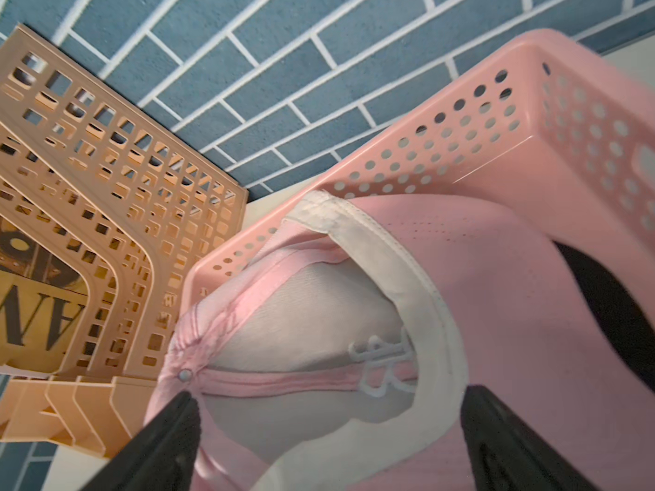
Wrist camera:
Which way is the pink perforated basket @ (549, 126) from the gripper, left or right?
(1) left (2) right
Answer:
2
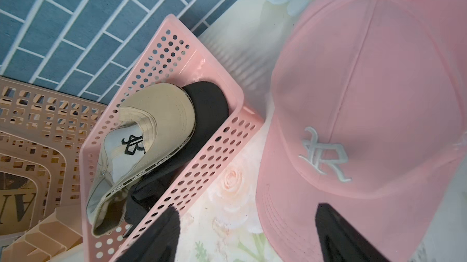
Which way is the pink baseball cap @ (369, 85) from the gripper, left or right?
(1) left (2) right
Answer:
2
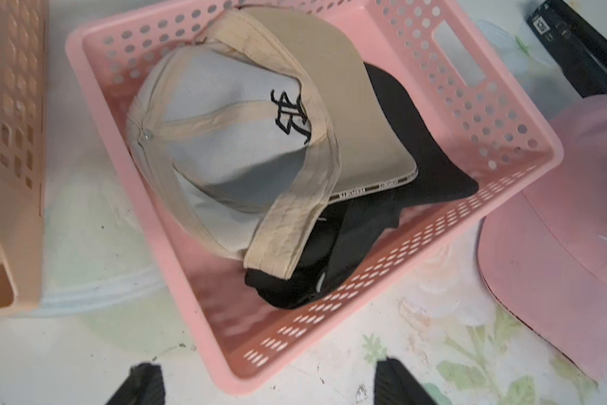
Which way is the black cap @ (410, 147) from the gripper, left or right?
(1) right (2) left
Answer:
1
